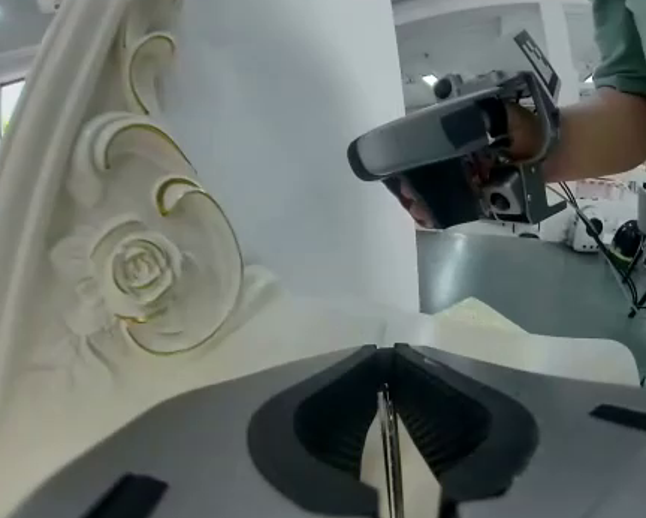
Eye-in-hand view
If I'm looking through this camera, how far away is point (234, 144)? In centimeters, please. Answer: 22.9 centimeters
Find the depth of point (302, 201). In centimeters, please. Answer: 31.6 centimeters
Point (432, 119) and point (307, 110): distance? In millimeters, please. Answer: 254 millimeters
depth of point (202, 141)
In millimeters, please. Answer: 203 millimeters
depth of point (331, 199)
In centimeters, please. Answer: 35.9 centimeters
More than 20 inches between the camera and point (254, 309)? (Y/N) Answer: N
